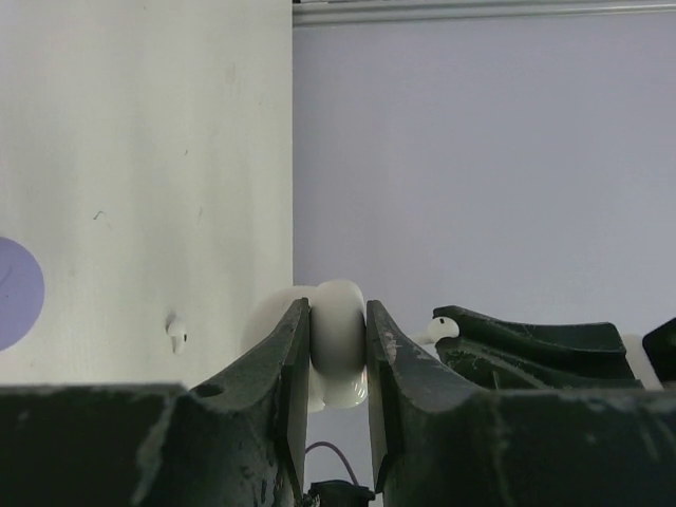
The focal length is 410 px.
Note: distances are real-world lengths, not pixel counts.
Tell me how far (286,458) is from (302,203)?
724 millimetres

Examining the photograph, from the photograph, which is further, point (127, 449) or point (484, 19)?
point (484, 19)

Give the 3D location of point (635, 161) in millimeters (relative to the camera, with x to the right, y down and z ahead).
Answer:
(511, -161, 716)

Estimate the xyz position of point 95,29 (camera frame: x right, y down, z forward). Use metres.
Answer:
(-0.148, -0.133, 0.242)

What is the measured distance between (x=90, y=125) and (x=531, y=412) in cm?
27.8

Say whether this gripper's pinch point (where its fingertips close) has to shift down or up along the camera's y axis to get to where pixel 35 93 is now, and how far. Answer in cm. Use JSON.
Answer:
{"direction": "up", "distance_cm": 9.8}

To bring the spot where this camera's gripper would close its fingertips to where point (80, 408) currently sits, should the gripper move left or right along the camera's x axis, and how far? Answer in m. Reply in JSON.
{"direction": "left", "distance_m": 0.019}

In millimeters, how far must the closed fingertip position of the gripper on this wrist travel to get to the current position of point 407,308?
656

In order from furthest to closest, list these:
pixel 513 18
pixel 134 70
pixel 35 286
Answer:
pixel 513 18
pixel 134 70
pixel 35 286

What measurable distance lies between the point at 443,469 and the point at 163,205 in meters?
0.315

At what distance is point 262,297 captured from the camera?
57.2 cm

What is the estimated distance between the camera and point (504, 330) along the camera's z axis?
22.7cm

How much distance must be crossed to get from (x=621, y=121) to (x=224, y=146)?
684 millimetres

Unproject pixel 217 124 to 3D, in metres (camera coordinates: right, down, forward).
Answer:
(-0.128, -0.129, 0.413)

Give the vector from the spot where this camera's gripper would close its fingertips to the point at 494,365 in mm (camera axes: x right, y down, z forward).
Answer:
(79, 39, 61)

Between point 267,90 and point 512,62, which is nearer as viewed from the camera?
point 267,90

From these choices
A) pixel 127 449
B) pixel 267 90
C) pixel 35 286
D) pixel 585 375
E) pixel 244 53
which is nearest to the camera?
pixel 127 449

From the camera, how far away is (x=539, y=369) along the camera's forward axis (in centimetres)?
22.1

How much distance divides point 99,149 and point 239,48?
28.2 centimetres

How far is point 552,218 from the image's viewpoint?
2.430 ft

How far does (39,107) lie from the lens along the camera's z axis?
0.668 ft

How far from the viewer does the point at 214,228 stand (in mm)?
414

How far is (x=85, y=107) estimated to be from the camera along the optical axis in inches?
9.21

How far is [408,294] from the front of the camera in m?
0.785

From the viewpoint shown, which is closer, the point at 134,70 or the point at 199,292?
the point at 134,70

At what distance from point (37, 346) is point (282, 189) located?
495 millimetres

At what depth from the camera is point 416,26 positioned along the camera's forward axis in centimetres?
74.9
